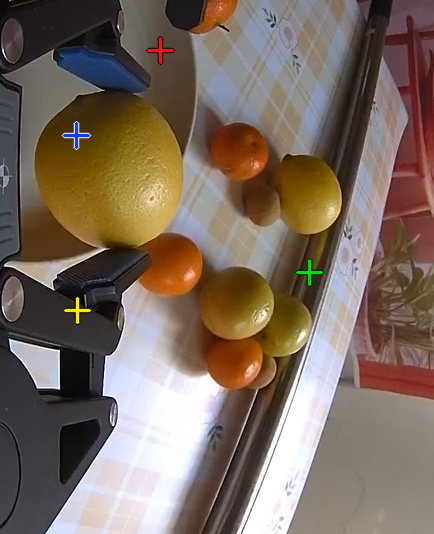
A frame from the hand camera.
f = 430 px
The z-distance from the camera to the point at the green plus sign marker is 36.5 cm.
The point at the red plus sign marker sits 23.6 cm from the camera.
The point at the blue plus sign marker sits 12.3 cm from the camera.
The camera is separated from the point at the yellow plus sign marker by 8.3 cm.
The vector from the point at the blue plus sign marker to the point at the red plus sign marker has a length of 14.4 cm.
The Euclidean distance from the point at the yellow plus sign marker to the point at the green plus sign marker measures 30.0 cm.
